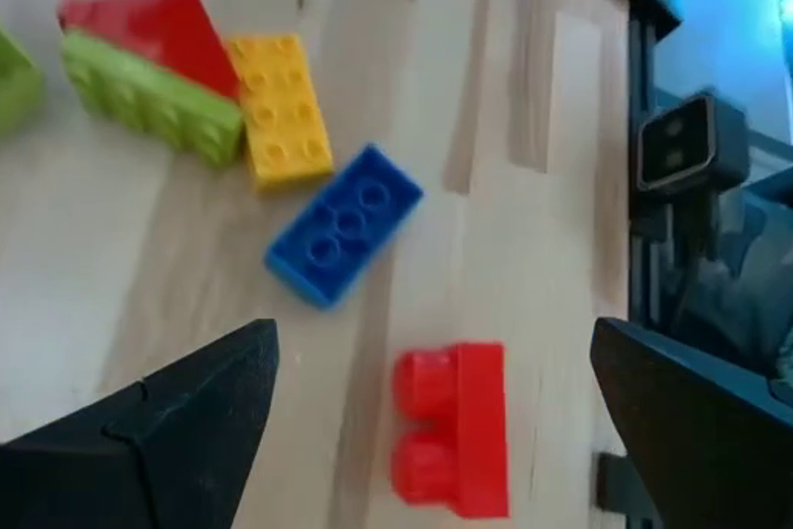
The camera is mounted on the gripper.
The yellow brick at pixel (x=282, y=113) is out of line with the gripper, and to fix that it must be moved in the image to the right.
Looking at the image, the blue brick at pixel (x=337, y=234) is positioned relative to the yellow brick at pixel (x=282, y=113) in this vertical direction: down.
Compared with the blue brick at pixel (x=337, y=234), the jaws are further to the right in the image.
